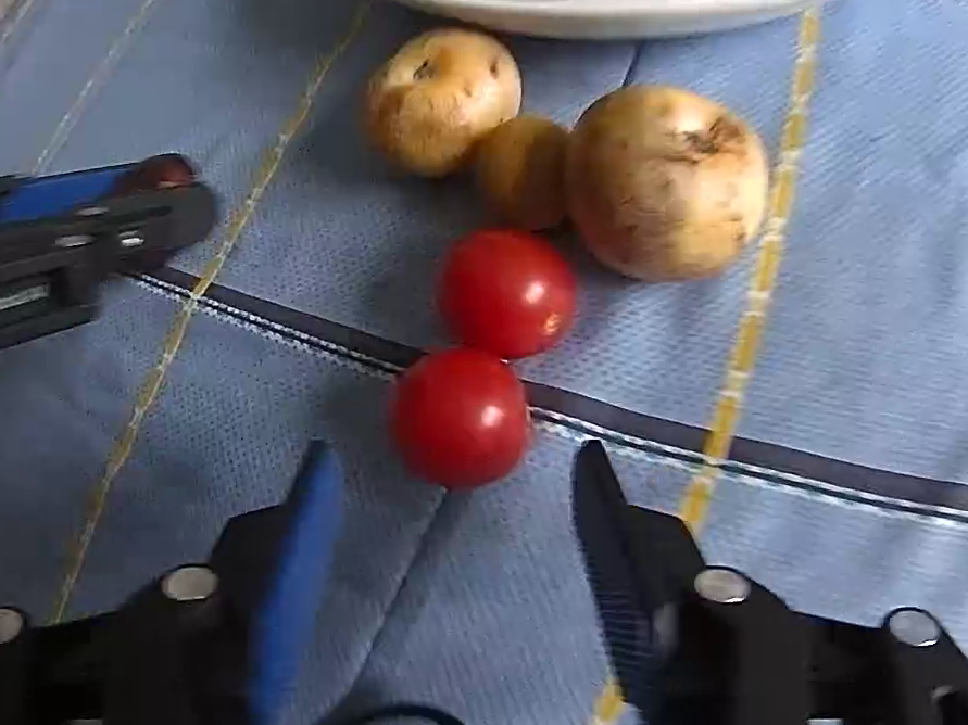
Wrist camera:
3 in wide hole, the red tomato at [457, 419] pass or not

yes

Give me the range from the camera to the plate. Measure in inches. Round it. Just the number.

6

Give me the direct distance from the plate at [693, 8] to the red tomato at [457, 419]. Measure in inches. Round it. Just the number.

4

